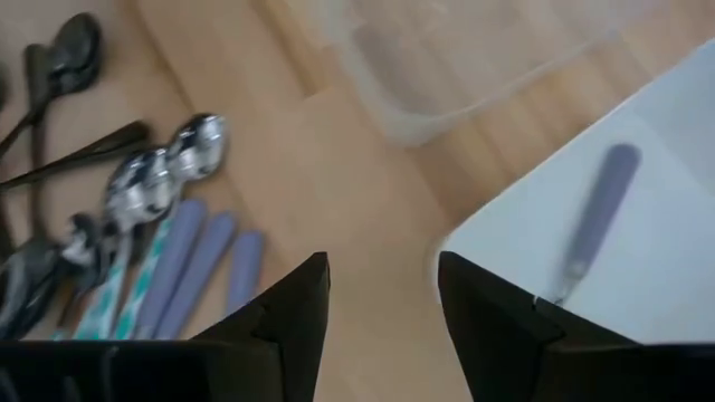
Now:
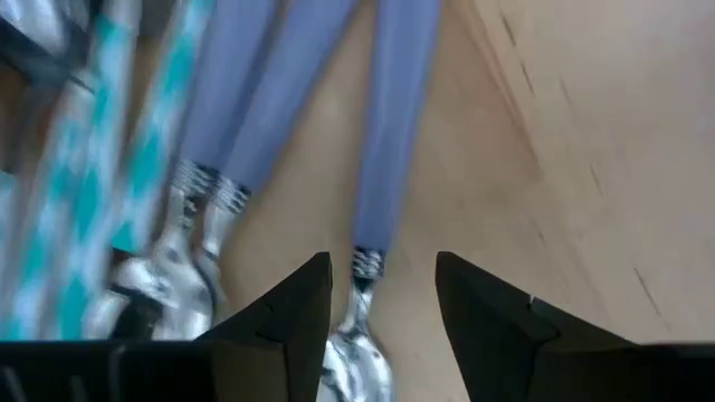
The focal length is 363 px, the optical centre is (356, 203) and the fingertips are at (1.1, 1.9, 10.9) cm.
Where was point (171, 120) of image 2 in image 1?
[139, 304]
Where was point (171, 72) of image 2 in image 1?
[141, 282]
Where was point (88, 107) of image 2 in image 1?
[101, 299]
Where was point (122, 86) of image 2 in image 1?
[118, 289]
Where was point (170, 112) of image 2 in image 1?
[139, 301]
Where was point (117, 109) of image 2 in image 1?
[114, 300]
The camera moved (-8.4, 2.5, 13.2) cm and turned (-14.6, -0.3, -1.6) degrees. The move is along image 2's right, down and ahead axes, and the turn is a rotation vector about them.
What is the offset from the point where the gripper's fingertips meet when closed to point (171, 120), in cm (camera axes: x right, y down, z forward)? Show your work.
In image 1: (139, 304)
Lens distortion: small
Without the rotation = (139, 304) rotated by (14.6, 0.3, 1.6) degrees = (148, 203)
Disparity in y = 203 - 120 = 83 px
Pixels from centre = 203 - 203 = 0 px
Depth = (focal length * move down - pixels from centre * move ahead) / disparity = (363 * 2.5 - 0 * 13.2) / 83 = (907.5 - 0) / 83 = 907.5 / 83 = 10.9 cm
Right of the camera = (x - centre x) * depth / focal length = (171 - 356) * 10.9 / 363 = -5.6 cm
Down from the camera = (y - centre y) * depth / focal length = (120 - 203) * 10.9 / 363 = -2.5 cm
From the fingertips = (right, down, depth) - fingertips = (-5.6, -2.5, 10.9) - (1.1, 1.9, 10.9) = (-6.7, -4.4, 0.0) cm
Between the fingers? no
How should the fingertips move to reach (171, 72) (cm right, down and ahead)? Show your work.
In image 1: (141, 282)
Lens distortion: small
Without the rotation = (141, 282) rotated by (14.6, 0.3, 1.6) degrees = (147, 182)
Disparity in y = 182 - 72 = 110 px
Pixels from centre = 182 - 203 = -21 px
Depth = (focal length * move down - pixels from centre * move ahead) / disparity = (363 * 2.5 - (-21) * 13.2) / 110 = (907.5 - (-277.2)) / 110 = 1184.7 / 110 = 10.8 cm
Right of the camera = (x - centre x) * depth / focal length = (171 - 356) * 10.8 / 363 = -5.5 cm
Down from the camera = (y - centre y) * depth / focal length = (72 - 203) * 10.8 / 363 = -3.9 cm
From the fingertips = (right, down, depth) - fingertips = (-5.5, -3.9, 10.8) - (1.1, 1.9, 10.9) = (-6.6, -5.8, -0.1) cm
Between the fingers? no
